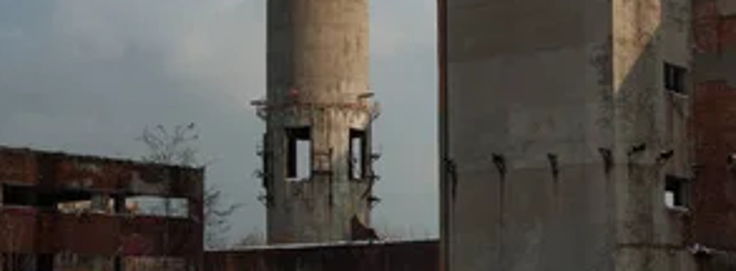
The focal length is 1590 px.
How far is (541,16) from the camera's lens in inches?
1200

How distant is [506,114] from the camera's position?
1213 inches

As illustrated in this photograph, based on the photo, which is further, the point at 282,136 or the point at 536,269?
the point at 282,136

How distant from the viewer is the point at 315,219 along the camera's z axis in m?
51.5

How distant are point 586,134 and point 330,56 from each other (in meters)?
22.5

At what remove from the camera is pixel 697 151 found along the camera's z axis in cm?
3146

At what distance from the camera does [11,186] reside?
39776 millimetres

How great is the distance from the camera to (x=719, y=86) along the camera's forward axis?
103ft

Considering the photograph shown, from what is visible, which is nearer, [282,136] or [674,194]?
[674,194]

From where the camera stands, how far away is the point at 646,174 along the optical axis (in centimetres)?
2987

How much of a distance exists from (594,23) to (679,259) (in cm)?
481

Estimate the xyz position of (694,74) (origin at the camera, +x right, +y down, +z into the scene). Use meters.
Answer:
(6.51, -1.23, 31.67)

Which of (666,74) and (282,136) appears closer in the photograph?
(666,74)

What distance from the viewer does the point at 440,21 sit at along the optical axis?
32.1 m

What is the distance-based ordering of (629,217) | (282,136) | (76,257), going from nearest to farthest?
(629,217) < (76,257) < (282,136)

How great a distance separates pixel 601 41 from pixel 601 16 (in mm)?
475

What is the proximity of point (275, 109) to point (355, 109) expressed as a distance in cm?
269

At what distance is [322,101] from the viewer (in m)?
51.3

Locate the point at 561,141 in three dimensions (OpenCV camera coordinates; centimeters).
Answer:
(364, 12, 2995)

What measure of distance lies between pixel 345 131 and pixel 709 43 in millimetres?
21410

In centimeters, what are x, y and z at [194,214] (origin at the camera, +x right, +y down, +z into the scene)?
(-478, 218, 4382)

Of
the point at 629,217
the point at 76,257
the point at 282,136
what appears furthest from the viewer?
the point at 282,136

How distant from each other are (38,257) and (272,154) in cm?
1395
